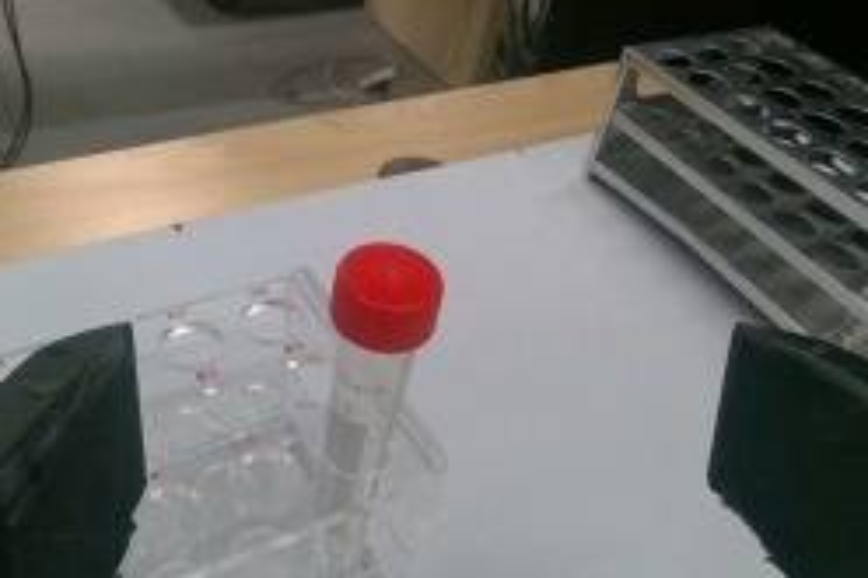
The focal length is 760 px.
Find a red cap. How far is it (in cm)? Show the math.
Location: (390, 278)
Edges: (334, 285), (436, 310)
Span in the image = √((436 − 334)² + (310 − 285)²) = 105 px
Actual span ≈ 2.0 cm
Depth = focal length × actual span ÷ span in the image = 760 × 2.0 ÷ 105 = 14.5 cm
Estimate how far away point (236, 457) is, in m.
0.18
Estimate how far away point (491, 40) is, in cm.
179.5
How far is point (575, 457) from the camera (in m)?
0.28
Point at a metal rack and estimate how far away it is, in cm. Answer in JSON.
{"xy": [778, 162], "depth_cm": 31.2}
